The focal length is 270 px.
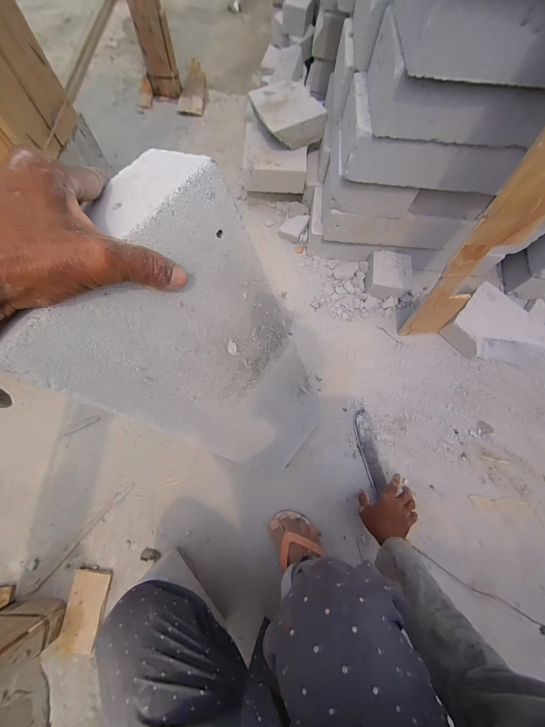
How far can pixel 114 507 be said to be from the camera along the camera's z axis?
0.654 m

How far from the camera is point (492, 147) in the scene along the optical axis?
0.524 meters

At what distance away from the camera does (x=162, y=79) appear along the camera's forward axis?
3.706 feet

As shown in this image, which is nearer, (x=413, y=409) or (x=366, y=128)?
(x=366, y=128)

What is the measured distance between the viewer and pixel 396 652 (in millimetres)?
222

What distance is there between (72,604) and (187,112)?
1.717 metres

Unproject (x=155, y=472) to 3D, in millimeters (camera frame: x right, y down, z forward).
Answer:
(-297, 275, 674)

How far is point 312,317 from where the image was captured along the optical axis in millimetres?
845

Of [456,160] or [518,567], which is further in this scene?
[518,567]

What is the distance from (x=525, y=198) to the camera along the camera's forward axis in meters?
0.467

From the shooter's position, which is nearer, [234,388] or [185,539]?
[234,388]

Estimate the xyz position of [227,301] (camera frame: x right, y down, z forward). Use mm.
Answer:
(-44, -60, 258)

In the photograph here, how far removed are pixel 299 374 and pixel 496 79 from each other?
56.3 centimetres

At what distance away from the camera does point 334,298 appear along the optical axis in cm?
86.2

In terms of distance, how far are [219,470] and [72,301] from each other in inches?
24.14

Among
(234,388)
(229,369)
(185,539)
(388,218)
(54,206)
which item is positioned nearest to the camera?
(54,206)

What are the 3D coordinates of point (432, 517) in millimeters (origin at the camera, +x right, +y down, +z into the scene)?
(408, 392, 679)

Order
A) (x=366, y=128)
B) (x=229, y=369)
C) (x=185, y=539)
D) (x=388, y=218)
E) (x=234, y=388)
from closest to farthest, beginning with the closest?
(x=229, y=369) → (x=234, y=388) → (x=366, y=128) → (x=185, y=539) → (x=388, y=218)

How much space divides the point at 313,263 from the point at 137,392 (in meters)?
0.810

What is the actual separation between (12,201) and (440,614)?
63.4 cm

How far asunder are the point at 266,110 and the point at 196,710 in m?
1.313

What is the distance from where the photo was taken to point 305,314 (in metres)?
0.846

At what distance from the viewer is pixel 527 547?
2.216ft
